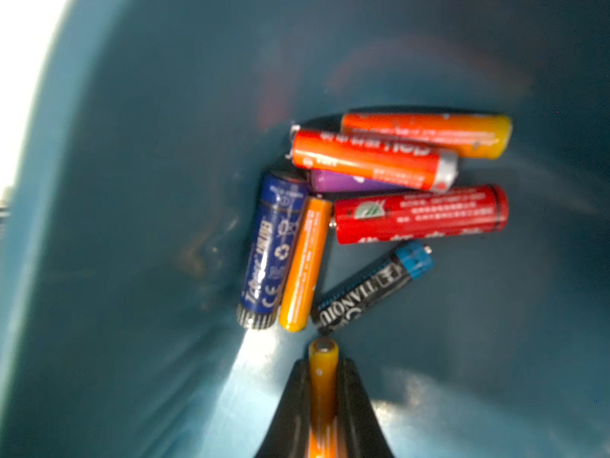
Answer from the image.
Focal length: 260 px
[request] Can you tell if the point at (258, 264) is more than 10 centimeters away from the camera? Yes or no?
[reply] No
